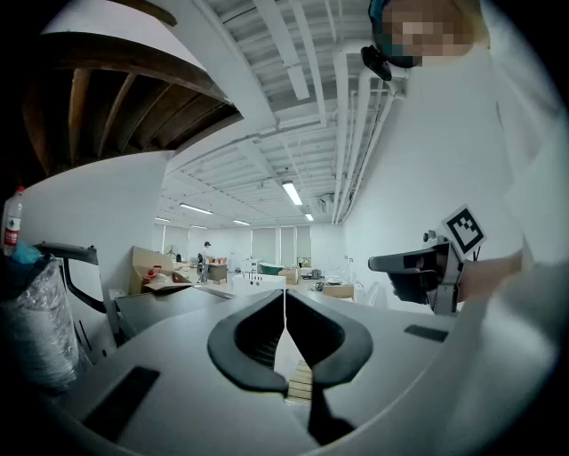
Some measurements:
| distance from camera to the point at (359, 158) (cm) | 182.4 |
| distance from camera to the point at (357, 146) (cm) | 127.6 |
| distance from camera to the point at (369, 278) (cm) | 196.7 |
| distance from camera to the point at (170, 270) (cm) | 136.7 |
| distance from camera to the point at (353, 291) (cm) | 239.1 |
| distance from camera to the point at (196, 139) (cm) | 128.2 |
